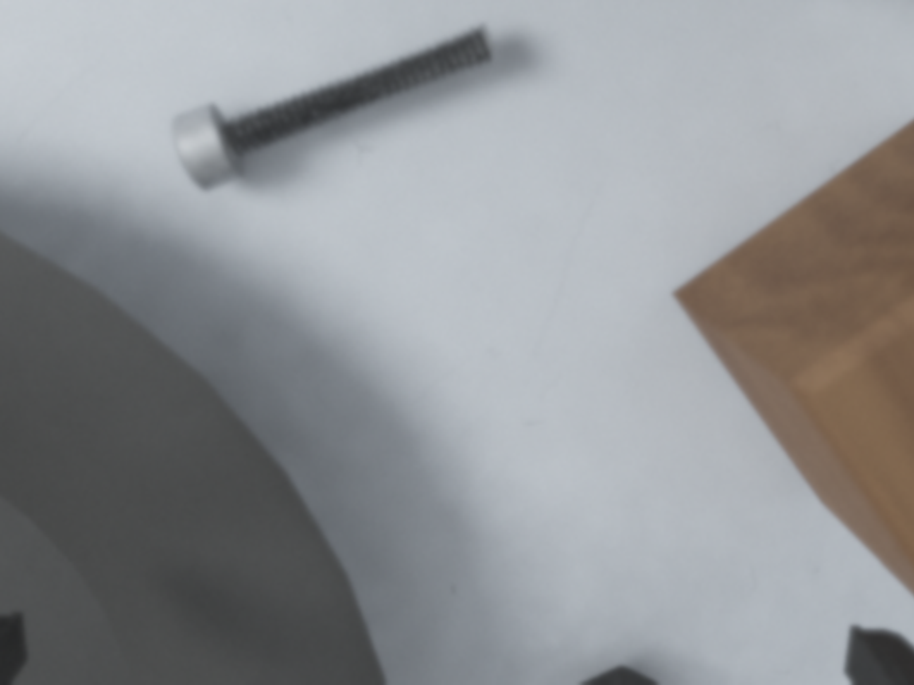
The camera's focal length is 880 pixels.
remaining fingertip advance to the bolt? Report lengths in inches.
Answer:
0.8 inches
Lateral shift needed to align the end effector with the cube? Report lengths in inches.
Answer:
1.5 inches right
The bolt, left or right of the fingertips, and how much? Report lengths in inches.
Answer:
0.9 inches left
Relative to the hand, does the point at 135,412 fall on the left or right?
Answer:
Left
